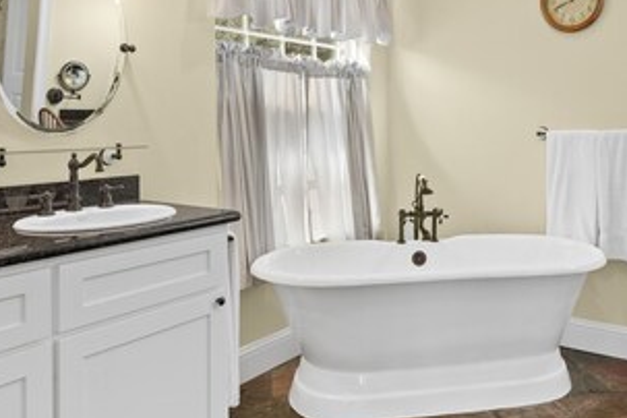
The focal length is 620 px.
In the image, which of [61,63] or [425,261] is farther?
[425,261]

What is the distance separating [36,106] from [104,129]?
28cm

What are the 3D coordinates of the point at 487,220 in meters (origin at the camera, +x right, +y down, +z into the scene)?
(1.06, 0.07, 3.71)

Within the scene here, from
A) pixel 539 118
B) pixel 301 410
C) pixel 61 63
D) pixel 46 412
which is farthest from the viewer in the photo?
pixel 539 118

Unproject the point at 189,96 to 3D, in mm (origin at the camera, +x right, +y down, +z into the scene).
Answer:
(-548, -521, 2874)

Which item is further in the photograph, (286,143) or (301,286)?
(286,143)

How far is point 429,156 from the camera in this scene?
3.89 metres

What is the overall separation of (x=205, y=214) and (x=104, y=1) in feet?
3.22

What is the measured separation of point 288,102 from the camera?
3316 millimetres

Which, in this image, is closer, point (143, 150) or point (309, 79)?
point (143, 150)

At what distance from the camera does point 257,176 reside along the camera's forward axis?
3162 mm

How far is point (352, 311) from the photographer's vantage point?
270 centimetres

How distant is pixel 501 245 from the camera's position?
3.32 metres

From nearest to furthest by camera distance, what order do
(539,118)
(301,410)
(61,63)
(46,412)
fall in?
(46,412), (61,63), (301,410), (539,118)

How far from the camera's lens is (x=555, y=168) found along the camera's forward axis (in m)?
3.31

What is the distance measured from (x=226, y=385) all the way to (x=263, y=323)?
99 cm

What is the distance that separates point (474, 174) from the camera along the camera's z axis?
3.72 m

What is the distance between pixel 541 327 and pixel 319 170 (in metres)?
1.44

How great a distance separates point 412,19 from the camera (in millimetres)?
3852

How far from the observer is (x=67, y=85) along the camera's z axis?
245 cm

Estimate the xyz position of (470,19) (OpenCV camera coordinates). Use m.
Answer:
(0.97, -1.17, 3.61)

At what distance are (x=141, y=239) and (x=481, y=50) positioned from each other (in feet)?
7.98

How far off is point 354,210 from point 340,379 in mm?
1164
